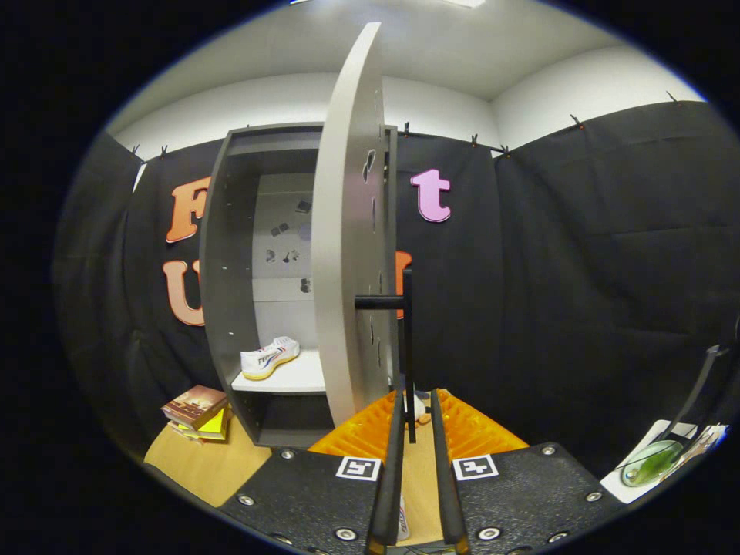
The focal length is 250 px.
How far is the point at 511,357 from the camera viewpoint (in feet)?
3.177

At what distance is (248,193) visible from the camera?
1.964ft

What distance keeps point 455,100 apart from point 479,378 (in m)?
1.943

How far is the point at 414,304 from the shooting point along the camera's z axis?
987mm

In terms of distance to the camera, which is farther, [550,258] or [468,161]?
[468,161]

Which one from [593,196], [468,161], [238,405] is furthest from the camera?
[468,161]

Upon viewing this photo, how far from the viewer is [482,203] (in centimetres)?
99.3

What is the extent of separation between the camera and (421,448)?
53.3 centimetres

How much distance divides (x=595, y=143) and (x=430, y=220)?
786mm

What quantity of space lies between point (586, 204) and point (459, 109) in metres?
1.157

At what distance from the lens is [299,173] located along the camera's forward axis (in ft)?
2.293

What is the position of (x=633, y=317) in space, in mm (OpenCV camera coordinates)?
(812, 137, 455)

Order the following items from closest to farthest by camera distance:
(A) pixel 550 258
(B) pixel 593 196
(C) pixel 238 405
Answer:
(C) pixel 238 405, (B) pixel 593 196, (A) pixel 550 258

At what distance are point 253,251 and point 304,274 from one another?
0.564 ft

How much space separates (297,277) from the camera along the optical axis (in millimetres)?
714

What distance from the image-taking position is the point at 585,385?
59.0cm

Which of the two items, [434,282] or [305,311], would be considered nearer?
[305,311]

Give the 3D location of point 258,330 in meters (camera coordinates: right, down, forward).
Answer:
(-0.340, 0.173, 0.693)

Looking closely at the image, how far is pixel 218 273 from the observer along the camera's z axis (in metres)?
0.449

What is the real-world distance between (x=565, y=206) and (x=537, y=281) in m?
0.372

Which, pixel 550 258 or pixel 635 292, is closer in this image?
pixel 635 292

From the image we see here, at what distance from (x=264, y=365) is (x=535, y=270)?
1.003m

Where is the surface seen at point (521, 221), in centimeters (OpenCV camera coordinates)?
(63.0, -28.5, 91.1)
